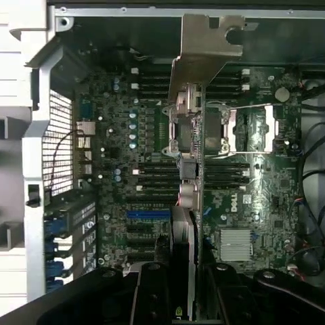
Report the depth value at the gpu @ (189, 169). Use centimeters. 14.0 centimetres
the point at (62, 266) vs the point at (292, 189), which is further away the point at (292, 189)
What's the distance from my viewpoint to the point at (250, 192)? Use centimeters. 37.0 centimetres
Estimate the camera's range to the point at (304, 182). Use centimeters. 37.9 centimetres
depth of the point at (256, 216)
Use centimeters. 36.5 centimetres
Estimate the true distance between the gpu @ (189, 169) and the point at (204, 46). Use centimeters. 6.1 centimetres
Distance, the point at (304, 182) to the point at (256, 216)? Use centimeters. 9.0 centimetres
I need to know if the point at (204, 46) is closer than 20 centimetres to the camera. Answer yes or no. yes
